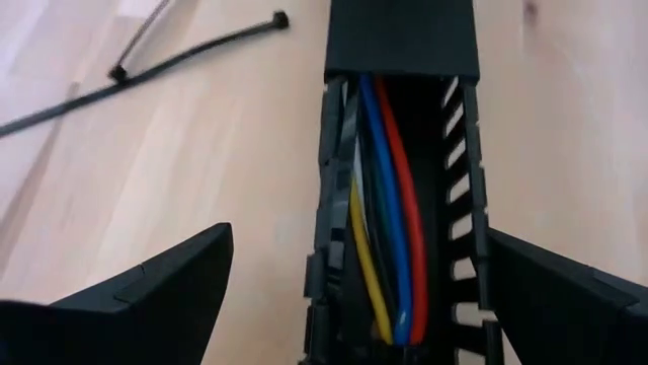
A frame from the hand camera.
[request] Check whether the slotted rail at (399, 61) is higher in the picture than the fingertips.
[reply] Yes
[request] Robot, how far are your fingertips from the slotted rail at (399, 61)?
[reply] Approximately 62mm
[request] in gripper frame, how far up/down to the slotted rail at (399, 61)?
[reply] Up 57mm
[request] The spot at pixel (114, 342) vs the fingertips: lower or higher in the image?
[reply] Lower
